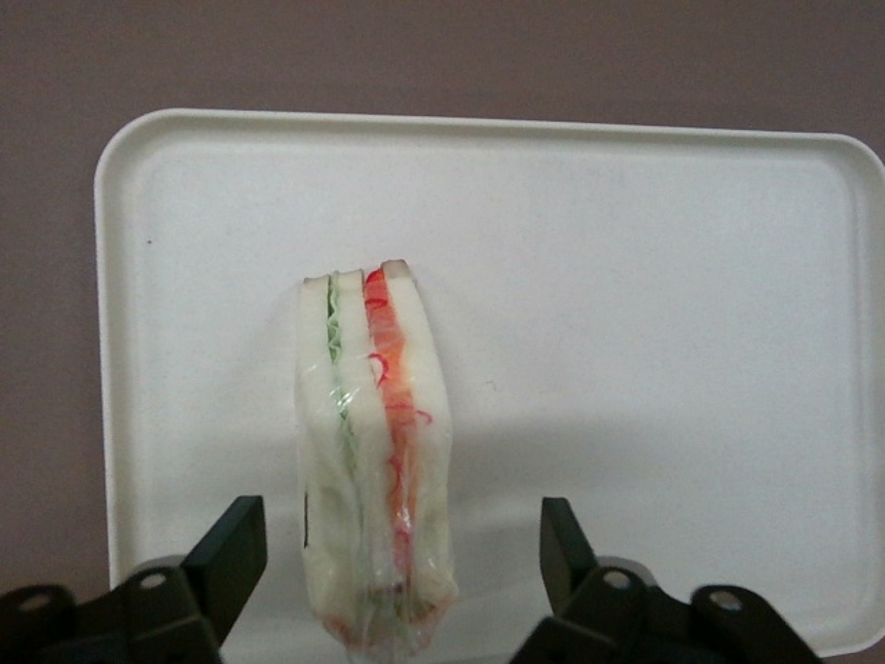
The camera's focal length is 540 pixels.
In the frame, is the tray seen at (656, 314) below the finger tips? no
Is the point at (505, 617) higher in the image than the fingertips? no
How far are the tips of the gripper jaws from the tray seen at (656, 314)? around 16.9 cm
